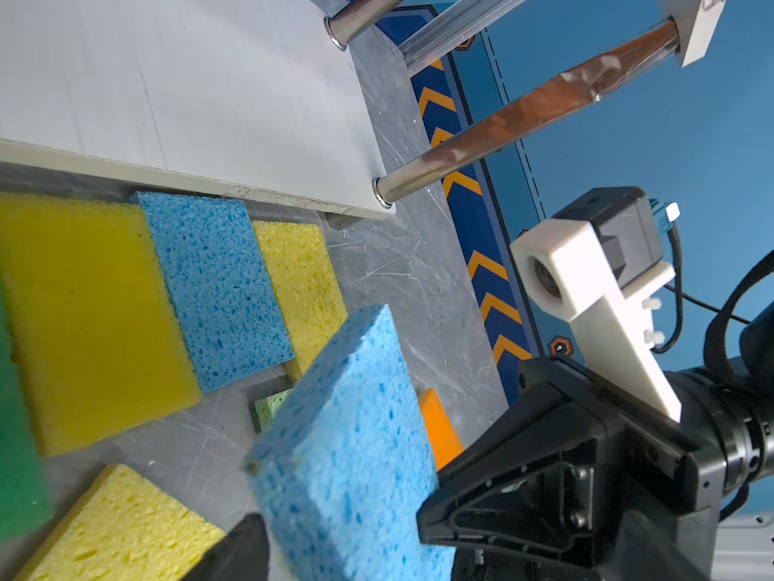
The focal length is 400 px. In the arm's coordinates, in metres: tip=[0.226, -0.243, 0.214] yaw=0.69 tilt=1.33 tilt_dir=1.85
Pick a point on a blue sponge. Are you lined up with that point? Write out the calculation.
Blue sponge: at (218, 285)
Where the gripper would land, going straight down: (346, 549)
Offset right in the picture ≈ 0.014 m (measured parallel to the ground, though from here the point appears left of the landing spot)
Offset up in the picture ≈ 0.157 m
Picture right, in the arm's axes = (cos(yaw), sin(yaw)) = (cos(0.69), sin(0.69)) = (0.771, 0.637)
Picture up, in the arm's axes = (-sin(yaw), cos(yaw)) = (-0.637, 0.771)
Move = offset right × picture right + offset up × picture up = 0.014 × (0.771, 0.637) + 0.157 × (-0.637, 0.771) = (-0.089, 0.130) m
New position = tip + move = (0.226, -0.243) + (-0.089, 0.130) = (0.137, -0.113) m
Length of the move = √((-0.089)² + 0.130²) = 0.158 m
Lined up (within 0.02 m)? 0.158 ≥ 0.02, so no
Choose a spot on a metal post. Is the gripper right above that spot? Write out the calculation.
Metal post: at (580, 86)
Where the gripper would land, going straight down: (346, 549)
Offset right in the picture ≈ 0.099 m
Offset up in the picture ≈ 0.299 m
Picture right, in the arm's axes = (cos(yaw), sin(yaw)) = (cos(0.69), sin(0.69)) = (0.771, 0.637)
Picture up, in the arm's axes = (-sin(yaw), cos(yaw)) = (-0.637, 0.771)
Move = offset right × picture right + offset up × picture up = 0.099 × (0.771, 0.637) + 0.299 × (-0.637, 0.771) = (-0.114, 0.294) m
New position = tip + move = (0.226, -0.243) + (-0.114, 0.294) = (0.112, 0.051) m
Length of the move = √((-0.114)² + 0.294²) = 0.315 m
Lined up (within 0.02 m)? 0.315 ≥ 0.02, so no
